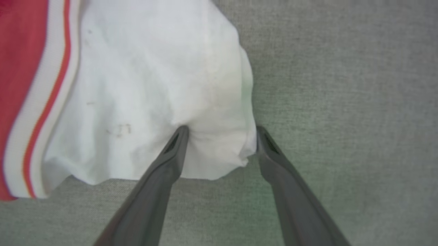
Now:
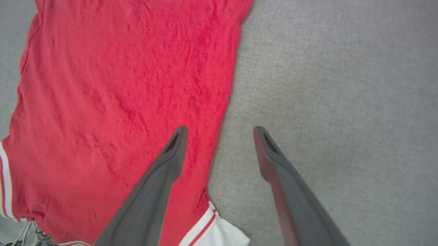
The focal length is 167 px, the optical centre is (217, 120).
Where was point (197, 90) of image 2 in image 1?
out of view
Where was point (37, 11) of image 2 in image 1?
out of view
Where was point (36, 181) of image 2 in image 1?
out of view
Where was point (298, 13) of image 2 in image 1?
out of view
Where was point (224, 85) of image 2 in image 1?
out of view
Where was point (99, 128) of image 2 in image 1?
out of view
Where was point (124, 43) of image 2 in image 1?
out of view
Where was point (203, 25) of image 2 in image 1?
out of view
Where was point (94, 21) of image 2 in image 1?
out of view
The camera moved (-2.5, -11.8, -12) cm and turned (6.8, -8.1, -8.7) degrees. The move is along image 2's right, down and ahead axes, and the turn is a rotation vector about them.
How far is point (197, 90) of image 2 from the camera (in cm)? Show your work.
In image 1: out of view, so can't triangulate
Estimated depth ~ 20.0 cm
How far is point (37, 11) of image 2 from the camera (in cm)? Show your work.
In image 1: out of view, so can't triangulate
Estimated depth ~ 24.4 cm
